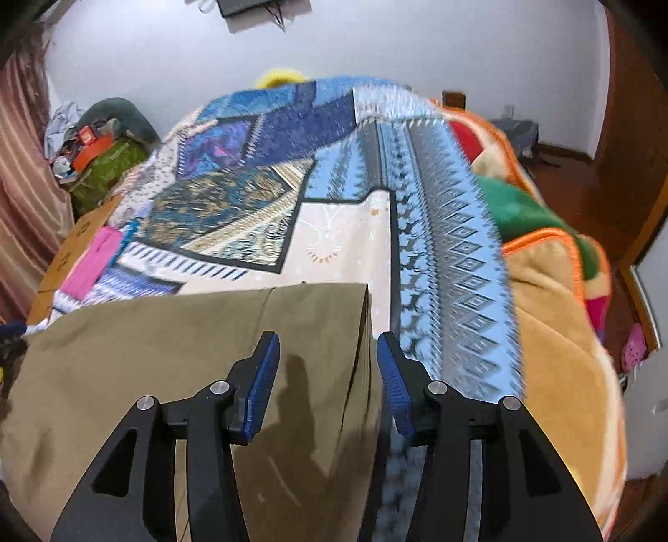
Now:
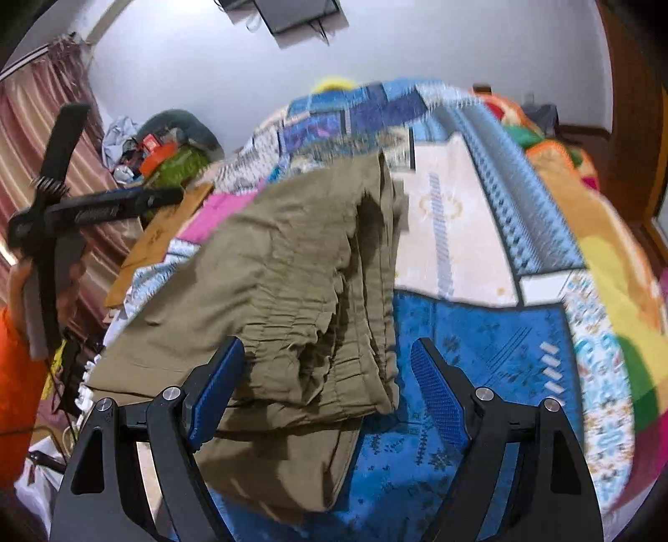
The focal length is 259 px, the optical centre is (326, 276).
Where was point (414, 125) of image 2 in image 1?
[326, 156]
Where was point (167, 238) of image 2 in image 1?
[68, 269]
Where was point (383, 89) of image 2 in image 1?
[314, 89]
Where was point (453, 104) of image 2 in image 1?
[398, 121]
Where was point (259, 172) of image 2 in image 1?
[147, 202]
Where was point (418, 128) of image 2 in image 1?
[328, 163]
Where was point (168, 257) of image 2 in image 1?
[53, 312]
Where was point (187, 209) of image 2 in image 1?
[92, 231]
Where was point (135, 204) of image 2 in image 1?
moved
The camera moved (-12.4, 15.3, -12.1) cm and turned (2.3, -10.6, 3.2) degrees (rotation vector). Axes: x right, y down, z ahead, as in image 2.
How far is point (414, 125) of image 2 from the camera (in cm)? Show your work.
Same point in image 1: (326, 156)
Lens distortion: too large to triangulate
Depth by eye ≈ 41.5 cm
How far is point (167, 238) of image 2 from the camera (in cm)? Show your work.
Same point in image 1: (68, 269)
Lens distortion: too large to triangulate
Depth by eye ≈ 67.4 cm
